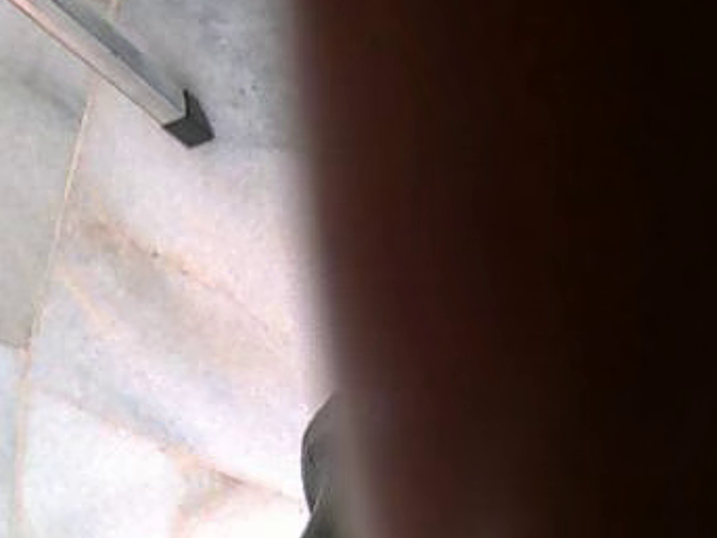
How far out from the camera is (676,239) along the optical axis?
0.370 ft

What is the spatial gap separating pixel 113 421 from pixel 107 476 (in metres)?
0.05

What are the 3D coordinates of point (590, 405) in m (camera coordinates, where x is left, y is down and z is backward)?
(-0.026, 0.015, -0.092)

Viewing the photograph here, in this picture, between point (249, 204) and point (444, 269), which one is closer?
point (444, 269)

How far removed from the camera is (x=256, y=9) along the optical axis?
0.55m

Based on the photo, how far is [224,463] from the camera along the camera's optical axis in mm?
639

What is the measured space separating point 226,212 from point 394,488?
1.696ft

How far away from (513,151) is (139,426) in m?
0.58

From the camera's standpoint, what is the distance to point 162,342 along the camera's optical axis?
2.051 ft

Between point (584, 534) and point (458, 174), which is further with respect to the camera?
point (458, 174)

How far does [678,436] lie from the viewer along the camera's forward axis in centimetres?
9.5

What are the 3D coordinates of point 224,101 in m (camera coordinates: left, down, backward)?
(0.085, -0.106, -0.569)

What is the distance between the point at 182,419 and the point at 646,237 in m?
0.57

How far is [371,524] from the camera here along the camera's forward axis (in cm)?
8.1

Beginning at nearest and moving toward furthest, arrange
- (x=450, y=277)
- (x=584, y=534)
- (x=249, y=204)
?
(x=584, y=534) → (x=450, y=277) → (x=249, y=204)

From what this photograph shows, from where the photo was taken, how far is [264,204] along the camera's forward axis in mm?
581

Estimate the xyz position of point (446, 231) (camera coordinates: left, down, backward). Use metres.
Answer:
(-0.011, -0.005, -0.109)

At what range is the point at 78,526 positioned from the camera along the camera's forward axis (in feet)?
2.25

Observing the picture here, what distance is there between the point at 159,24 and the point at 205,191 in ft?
0.35

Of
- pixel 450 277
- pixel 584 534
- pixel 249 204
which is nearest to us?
pixel 584 534

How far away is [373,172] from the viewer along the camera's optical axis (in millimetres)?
122

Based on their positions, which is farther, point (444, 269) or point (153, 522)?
point (153, 522)
